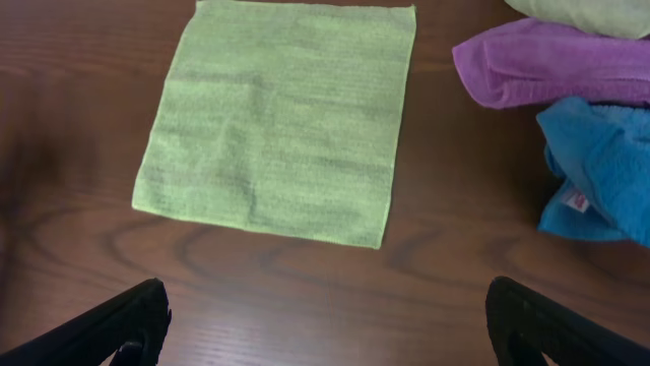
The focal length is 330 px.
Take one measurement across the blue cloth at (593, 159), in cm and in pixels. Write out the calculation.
Actual size ≈ 12.2 cm
Edges: (593, 106), (593, 240)
Size in the image = 240 - 106 = 134 px
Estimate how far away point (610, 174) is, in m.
0.27
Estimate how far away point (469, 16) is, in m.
0.39
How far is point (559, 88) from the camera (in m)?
0.30
